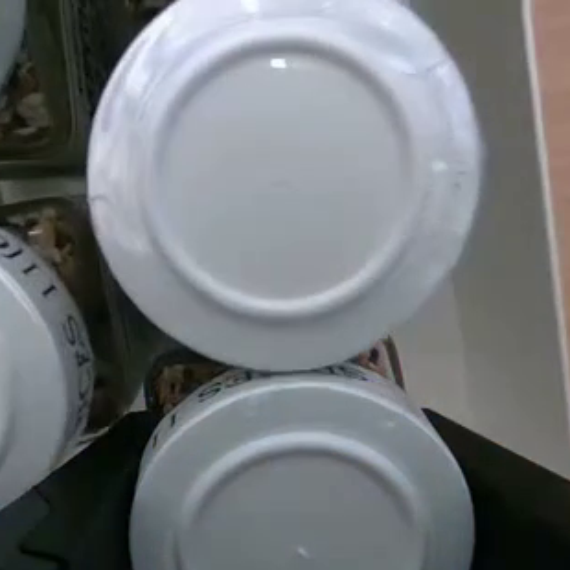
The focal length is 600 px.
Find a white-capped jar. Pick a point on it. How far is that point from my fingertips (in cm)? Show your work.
Where the fingertips would meet: pixel (271, 441), depth ~ 11.0 cm
White-capped jar: pixel (287, 140), depth ~ 6.3 cm
Ahead = object depth - fingertip depth = 6.3 - 11.0 = -4.7 cm
Right of the fingertips ~ -0.2 cm
Down from the fingertips ~ -4.0 cm
Straight-line distance = sqrt(ahead**2 + right**2 + down**2) = sqrt((-4.7)**2 + (-0.2)**2 + (-4.0)**2) = 6.2 cm
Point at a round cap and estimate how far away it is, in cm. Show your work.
Location: (304, 515)
Edge pixels: (133, 513), (471, 513)
Apparent span = 471 - 133 = 338 px
Physical span ~ 4.3 cm
Depth = focal length * physical span / apparent span = 600 * 4.3 / 338 = 7.6 cm
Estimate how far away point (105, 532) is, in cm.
7.1
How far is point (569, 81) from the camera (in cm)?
16.4
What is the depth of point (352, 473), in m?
0.072
